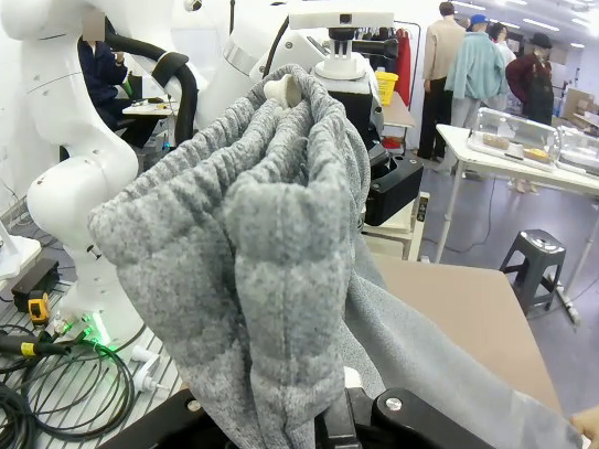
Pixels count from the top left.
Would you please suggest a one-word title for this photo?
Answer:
Robotics
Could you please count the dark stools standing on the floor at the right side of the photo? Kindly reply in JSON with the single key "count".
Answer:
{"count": 1}
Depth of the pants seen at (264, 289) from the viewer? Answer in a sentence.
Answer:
From where the picture was taken, the pants seen at (264, 289) is about 0.2 ft away.
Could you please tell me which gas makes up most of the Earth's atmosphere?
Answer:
Nitrogen makes up most of the Earth's atmosphere.
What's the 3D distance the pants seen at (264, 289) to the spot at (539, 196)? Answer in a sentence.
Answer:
The spot at (539, 196) lies at a distance from the pants seen at (264, 289) of about 14.4 ft.
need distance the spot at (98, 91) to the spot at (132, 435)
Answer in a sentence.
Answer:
The actual distance between the spot at (98, 91) and the spot at (132, 435) is close to 9.9 ft.
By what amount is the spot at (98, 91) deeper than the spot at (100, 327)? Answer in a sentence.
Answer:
The extra depth of the spot at (98, 91) over the spot at (100, 327) is 5.9 ft.
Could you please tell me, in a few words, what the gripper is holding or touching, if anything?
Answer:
Gray fabric
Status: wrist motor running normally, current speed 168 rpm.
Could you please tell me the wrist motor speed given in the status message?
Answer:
The wrist motor speed is 168 rpm.
